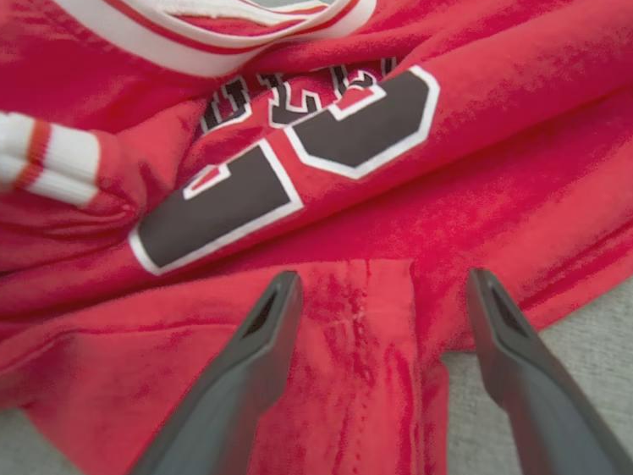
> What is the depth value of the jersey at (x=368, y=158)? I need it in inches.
Approx. 4.7in
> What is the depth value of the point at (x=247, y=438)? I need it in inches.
Approx. 3.0in
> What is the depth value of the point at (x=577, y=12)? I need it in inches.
Approx. 4.7in
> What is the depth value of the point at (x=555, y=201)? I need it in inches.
Approx. 5.0in
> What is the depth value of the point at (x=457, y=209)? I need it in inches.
Approx. 5.3in
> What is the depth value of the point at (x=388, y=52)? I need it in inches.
Approx. 7.1in
